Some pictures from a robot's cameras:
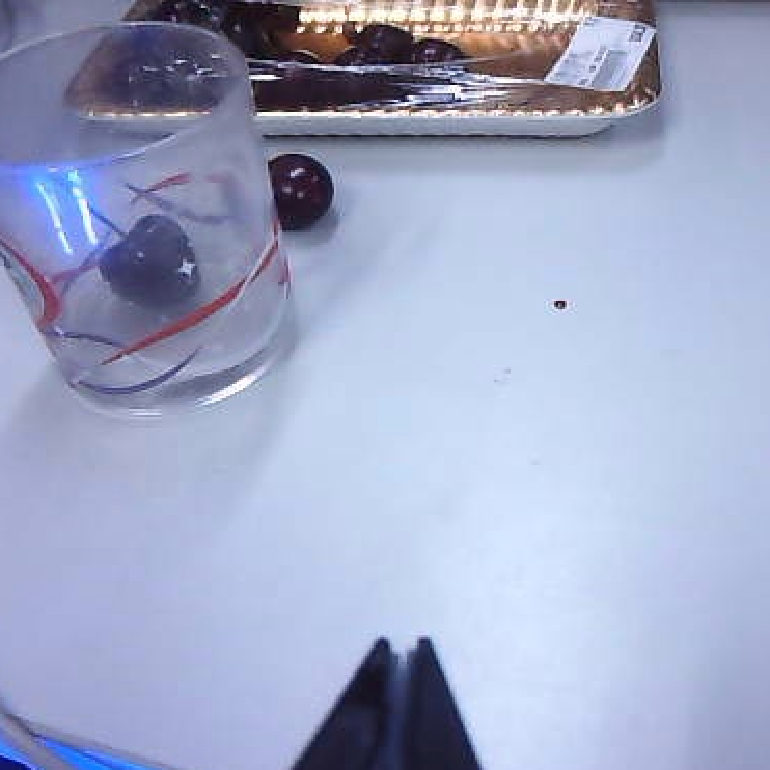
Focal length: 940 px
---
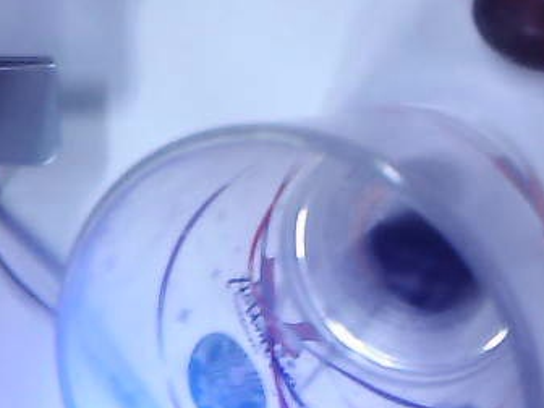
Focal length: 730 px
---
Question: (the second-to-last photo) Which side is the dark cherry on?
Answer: Left.

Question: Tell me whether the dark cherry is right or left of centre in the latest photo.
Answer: Right.

